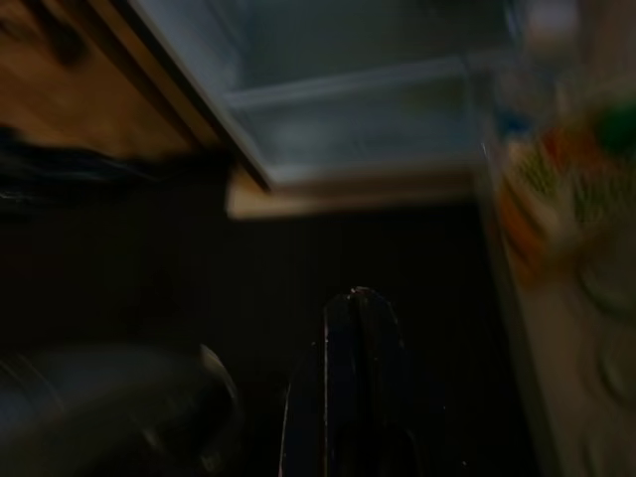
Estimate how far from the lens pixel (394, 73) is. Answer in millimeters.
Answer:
approximately 509 millimetres
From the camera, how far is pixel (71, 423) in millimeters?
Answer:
approximately 285 millimetres
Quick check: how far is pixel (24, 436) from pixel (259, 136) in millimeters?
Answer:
approximately 513 millimetres
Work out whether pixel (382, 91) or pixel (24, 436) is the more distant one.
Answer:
pixel (382, 91)
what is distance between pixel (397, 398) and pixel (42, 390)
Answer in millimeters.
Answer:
approximately 310 millimetres
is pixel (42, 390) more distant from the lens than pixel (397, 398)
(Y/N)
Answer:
Y
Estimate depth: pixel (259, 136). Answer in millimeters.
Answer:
approximately 668 millimetres
